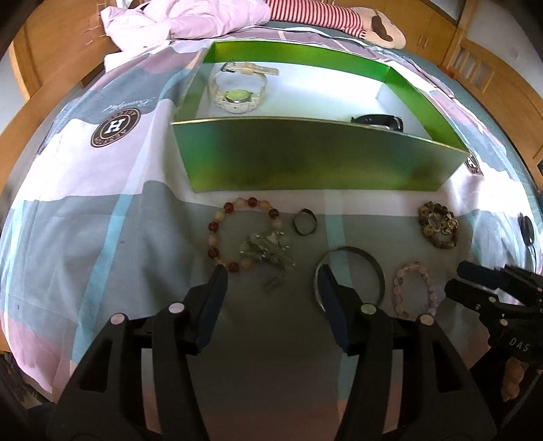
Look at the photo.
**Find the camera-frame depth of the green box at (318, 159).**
That's 0.141 meters.

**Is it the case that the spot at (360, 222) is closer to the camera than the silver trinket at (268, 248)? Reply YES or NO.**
NO

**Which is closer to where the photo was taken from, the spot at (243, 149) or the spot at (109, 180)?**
Going with the spot at (243, 149).

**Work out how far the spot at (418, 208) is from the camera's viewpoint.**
0.179 meters.

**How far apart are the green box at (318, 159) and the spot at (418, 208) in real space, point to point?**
About 0.131 meters, straight-line.

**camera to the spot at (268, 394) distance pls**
Depth: 0.098 meters.

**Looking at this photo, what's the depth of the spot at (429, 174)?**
Approximately 0.163 meters.

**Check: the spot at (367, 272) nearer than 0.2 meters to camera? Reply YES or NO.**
YES

